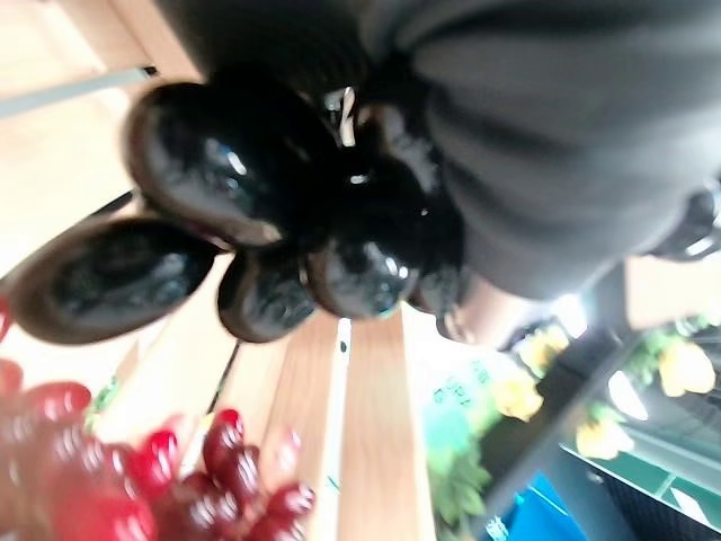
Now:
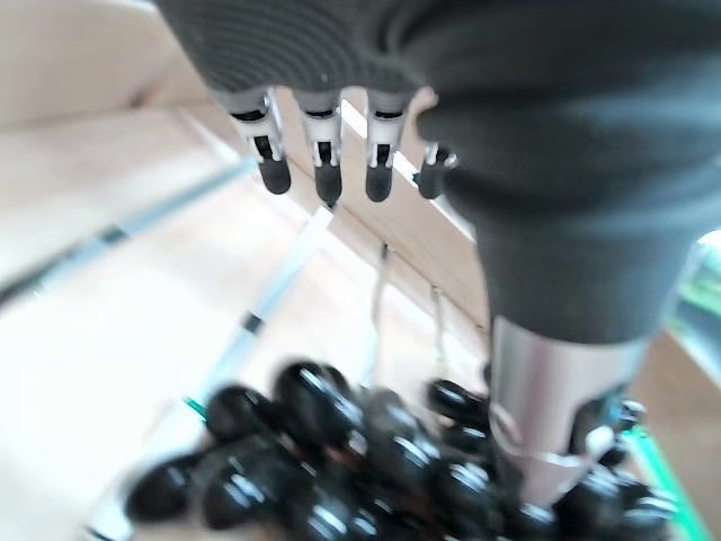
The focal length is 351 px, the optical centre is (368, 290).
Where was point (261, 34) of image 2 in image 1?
moved
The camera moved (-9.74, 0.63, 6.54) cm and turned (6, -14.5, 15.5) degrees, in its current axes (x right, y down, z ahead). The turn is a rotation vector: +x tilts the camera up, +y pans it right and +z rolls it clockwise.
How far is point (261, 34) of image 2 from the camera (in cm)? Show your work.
Same point in image 1: it moved, so can't triangulate
Depth by eye ≈ 6.4 cm
